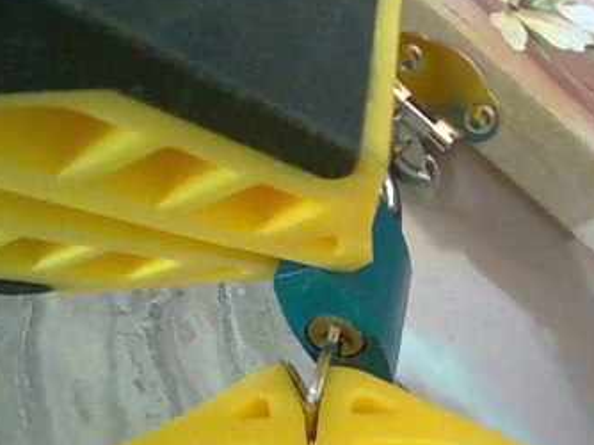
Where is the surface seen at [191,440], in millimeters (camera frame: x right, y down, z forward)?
(-11, 23, 76)

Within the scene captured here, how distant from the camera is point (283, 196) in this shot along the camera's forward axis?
0.243 ft

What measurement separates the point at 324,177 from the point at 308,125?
0.011m

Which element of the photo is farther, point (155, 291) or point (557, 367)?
point (557, 367)

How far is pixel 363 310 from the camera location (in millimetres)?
94

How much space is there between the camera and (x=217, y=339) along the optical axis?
0.523 ft

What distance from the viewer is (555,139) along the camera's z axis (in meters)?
0.109

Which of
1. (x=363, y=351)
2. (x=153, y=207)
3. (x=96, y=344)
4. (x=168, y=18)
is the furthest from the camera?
(x=96, y=344)

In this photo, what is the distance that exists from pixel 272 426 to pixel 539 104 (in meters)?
0.065

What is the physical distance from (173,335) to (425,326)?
6.6cm

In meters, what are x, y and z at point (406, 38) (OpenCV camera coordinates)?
(0.018, -0.031, 0.114)

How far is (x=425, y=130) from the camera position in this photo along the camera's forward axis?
12.2 cm

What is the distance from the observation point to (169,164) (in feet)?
0.208

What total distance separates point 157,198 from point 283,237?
0.055 ft

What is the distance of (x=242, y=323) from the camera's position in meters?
0.164

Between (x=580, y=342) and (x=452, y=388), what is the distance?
1.86 inches

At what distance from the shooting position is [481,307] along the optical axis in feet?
0.626

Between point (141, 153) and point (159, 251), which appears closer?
point (141, 153)

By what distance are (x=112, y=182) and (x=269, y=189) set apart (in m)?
0.018

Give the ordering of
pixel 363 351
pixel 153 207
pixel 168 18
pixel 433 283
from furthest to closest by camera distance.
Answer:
pixel 433 283, pixel 363 351, pixel 153 207, pixel 168 18

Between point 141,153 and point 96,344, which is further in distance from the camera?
point 96,344

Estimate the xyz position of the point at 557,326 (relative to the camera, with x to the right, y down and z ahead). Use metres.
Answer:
(0.073, 0.029, 0.198)

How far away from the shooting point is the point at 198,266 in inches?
3.44
